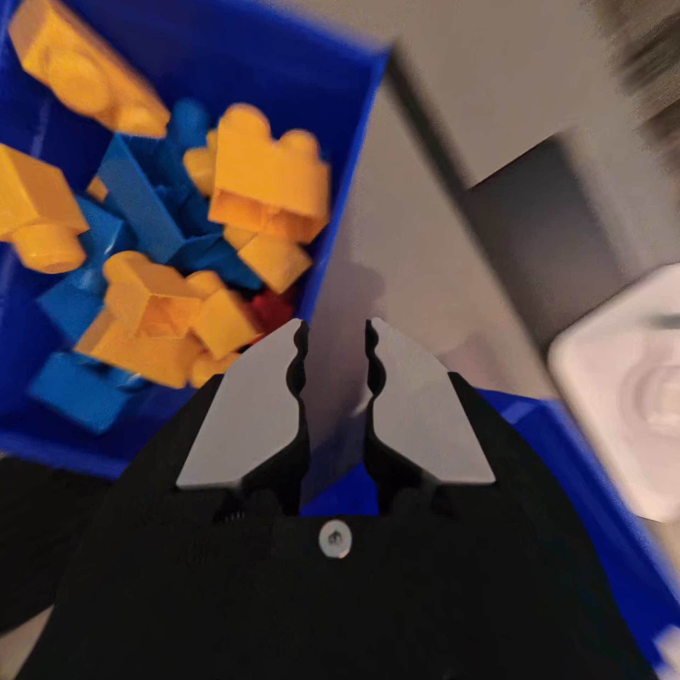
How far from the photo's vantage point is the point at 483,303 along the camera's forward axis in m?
0.27

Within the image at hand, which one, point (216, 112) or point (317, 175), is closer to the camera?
point (317, 175)

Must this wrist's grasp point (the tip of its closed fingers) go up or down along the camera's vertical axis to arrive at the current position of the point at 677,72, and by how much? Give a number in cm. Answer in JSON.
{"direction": "up", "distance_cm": 90.9}

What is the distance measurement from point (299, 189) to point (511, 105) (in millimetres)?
228

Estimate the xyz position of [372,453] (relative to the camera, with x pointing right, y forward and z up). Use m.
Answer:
(0.008, 0.073, -0.029)

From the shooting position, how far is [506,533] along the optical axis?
5.4 cm

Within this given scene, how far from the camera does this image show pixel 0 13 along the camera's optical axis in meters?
0.15

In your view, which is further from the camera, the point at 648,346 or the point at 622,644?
the point at 648,346

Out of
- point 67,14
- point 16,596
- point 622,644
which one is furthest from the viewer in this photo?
point 16,596

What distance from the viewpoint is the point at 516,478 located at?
64mm

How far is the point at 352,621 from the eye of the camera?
41mm

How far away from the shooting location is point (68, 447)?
205 mm

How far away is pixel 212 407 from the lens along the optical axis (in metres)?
0.08

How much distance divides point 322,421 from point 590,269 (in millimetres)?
290

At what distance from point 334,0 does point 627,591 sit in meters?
0.53

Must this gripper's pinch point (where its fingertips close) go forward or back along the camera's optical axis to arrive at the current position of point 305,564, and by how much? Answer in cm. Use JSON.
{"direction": "back", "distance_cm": 9.8}

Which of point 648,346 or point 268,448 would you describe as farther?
point 648,346

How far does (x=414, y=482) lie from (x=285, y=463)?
0.03 metres

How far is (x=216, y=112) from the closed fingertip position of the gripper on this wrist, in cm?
19.8

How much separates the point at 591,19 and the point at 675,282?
24.6 centimetres

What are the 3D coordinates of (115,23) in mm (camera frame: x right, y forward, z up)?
(-131, 167, 185)

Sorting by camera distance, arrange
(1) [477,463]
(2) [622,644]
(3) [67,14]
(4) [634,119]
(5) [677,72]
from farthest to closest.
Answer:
(5) [677,72], (4) [634,119], (3) [67,14], (1) [477,463], (2) [622,644]

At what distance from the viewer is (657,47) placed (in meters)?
0.96

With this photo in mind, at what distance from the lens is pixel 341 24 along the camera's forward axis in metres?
0.23

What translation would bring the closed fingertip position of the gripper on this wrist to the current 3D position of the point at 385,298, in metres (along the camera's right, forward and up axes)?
(0.043, 0.115, 0.031)

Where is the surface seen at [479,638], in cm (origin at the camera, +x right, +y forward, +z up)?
(1.9, 4.0, -4.2)

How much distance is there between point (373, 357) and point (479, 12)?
1.082ft
